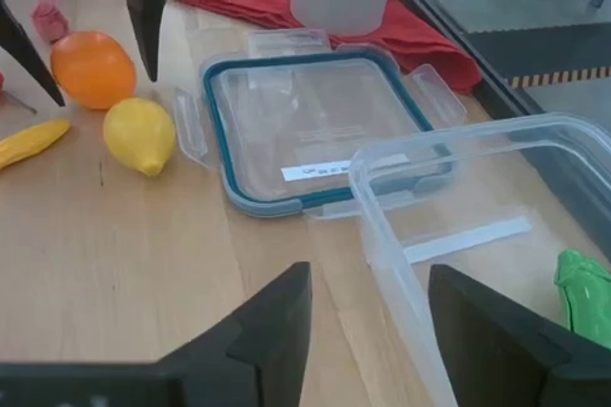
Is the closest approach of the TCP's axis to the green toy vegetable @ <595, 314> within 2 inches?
no

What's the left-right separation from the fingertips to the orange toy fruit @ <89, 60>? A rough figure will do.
left 7 inches

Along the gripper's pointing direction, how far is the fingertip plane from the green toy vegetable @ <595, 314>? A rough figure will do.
3 inches

